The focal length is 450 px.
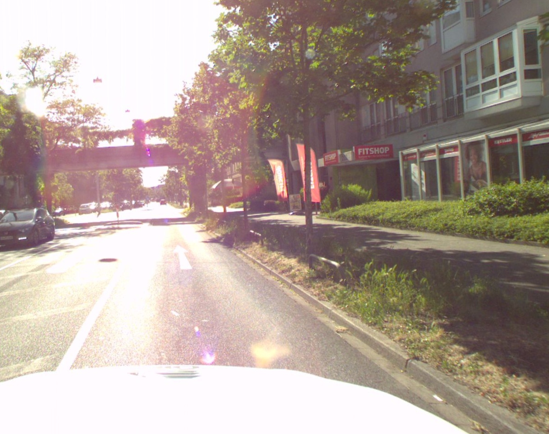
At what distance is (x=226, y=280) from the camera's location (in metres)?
8.31

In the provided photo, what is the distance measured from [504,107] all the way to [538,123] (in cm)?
239

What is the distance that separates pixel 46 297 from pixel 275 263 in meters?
4.55

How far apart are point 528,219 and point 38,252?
1260 cm

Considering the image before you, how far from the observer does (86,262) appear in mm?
10283

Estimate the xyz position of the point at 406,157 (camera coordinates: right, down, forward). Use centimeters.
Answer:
(553, -267, 2223)

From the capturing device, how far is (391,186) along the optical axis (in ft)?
115

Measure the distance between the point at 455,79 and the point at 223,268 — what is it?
16488 millimetres

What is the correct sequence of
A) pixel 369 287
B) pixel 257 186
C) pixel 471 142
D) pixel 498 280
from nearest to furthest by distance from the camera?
pixel 369 287, pixel 498 280, pixel 471 142, pixel 257 186

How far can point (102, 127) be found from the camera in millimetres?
32633

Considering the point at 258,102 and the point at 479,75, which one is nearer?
the point at 258,102

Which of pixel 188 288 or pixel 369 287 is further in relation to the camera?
pixel 188 288

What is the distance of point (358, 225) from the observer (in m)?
16.6

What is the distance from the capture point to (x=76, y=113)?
29.8 metres

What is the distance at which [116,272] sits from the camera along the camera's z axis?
8914 millimetres

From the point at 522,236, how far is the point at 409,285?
4880 millimetres

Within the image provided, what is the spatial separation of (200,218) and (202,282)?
20.8 metres

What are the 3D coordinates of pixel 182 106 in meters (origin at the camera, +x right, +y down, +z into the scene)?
(-4.62, -5.38, 21.50)

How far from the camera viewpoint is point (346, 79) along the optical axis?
857cm

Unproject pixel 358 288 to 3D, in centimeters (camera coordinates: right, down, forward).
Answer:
(103, 95, 660)

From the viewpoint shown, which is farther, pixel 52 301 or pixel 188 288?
pixel 188 288

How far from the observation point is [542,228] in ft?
33.3

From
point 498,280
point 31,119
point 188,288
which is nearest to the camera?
point 498,280
